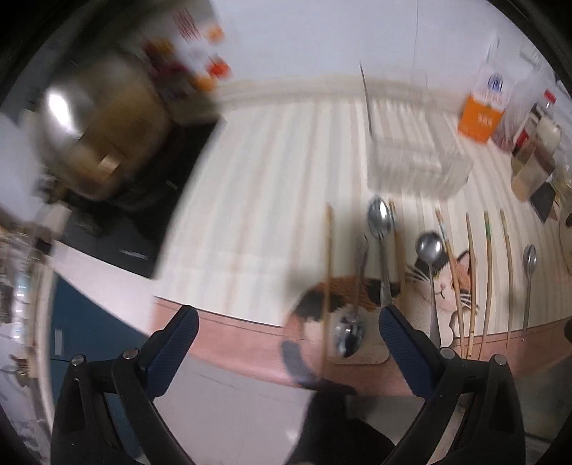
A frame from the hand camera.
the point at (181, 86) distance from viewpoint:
39.7 cm.
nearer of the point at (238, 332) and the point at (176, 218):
The point at (238, 332).
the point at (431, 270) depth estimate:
22.4 cm.
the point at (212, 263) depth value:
28.3 cm.
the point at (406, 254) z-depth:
23.8 cm.
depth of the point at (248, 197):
31.0 cm.
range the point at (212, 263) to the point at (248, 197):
10.9 cm.
